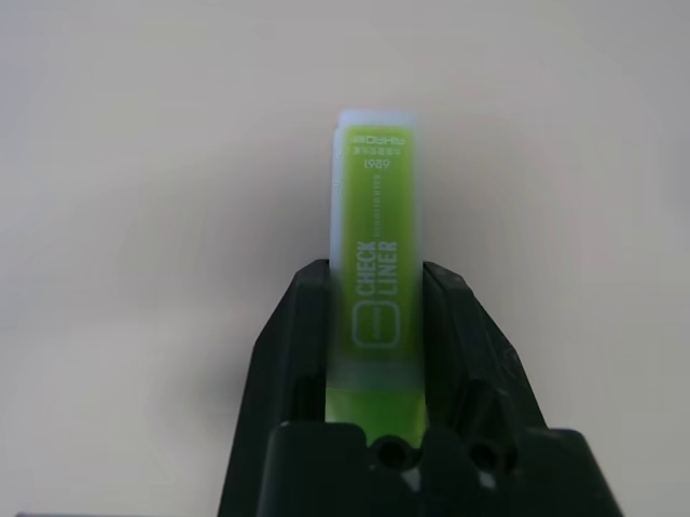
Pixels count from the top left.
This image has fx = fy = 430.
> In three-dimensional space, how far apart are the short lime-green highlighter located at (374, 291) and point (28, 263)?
about 4.1 inches
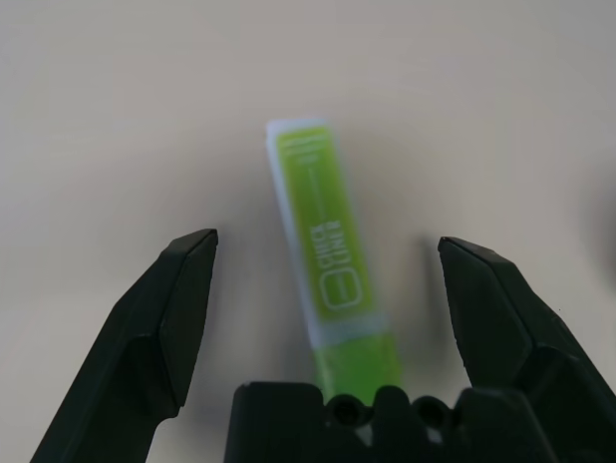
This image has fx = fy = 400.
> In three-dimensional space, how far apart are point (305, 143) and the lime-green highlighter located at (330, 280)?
about 1.9 inches
